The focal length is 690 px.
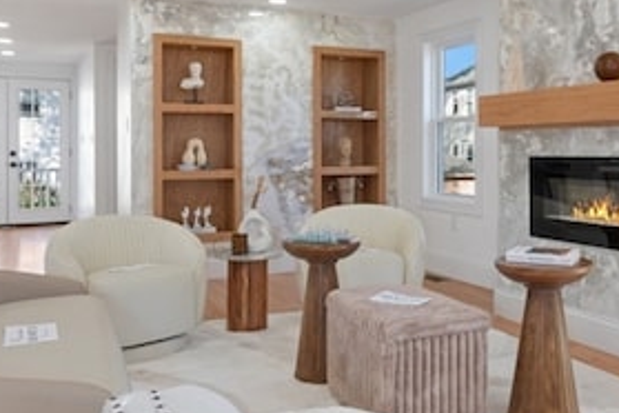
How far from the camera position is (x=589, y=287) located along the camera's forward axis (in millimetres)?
3970

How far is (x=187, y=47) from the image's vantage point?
6374mm

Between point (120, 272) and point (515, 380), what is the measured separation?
2.20m

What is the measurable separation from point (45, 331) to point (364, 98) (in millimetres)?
4885

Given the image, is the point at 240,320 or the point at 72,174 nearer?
the point at 240,320

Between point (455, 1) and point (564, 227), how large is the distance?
258cm

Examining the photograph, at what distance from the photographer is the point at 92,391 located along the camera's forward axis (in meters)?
1.71

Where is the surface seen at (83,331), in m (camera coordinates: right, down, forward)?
(-0.83, 0.47, 2.69)

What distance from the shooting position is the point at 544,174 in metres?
4.36

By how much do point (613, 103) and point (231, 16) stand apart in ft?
12.3

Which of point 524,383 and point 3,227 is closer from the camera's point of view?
point 524,383

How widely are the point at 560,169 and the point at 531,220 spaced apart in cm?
42

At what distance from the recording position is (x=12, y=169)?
11.0m

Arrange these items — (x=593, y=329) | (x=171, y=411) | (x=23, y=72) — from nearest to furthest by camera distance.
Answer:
(x=171, y=411) → (x=593, y=329) → (x=23, y=72)

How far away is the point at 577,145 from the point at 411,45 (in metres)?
2.86

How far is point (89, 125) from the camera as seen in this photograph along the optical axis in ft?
30.6

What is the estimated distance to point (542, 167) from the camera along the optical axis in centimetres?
437

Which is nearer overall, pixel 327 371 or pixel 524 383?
pixel 524 383

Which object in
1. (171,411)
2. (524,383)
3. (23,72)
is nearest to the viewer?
(171,411)

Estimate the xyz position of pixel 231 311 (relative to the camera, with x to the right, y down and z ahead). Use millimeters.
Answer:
(-465, 660, 4409)

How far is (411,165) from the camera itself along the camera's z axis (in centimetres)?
666

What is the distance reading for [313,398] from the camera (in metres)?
3.15

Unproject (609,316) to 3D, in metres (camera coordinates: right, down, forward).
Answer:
(1.75, 0.64, 3.83)
